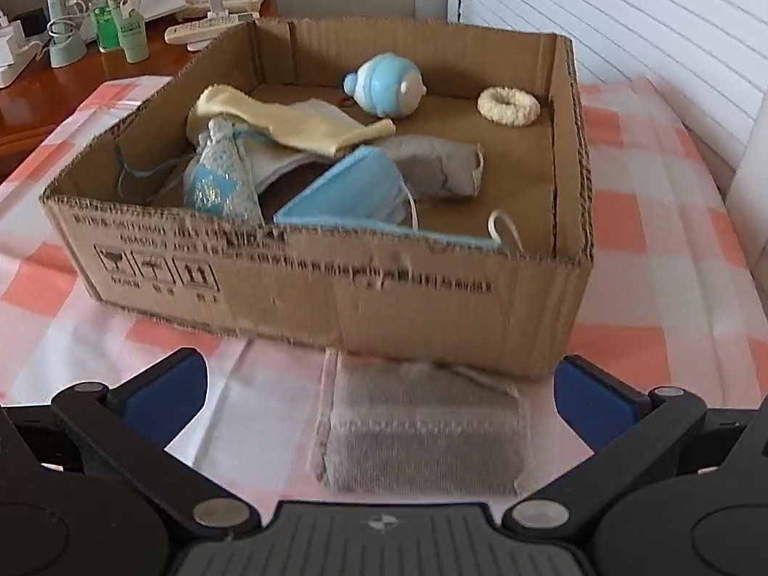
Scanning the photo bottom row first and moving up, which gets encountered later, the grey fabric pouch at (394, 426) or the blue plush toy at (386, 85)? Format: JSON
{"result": "the blue plush toy"}
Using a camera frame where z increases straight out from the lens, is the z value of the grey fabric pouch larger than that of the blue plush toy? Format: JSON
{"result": "no"}
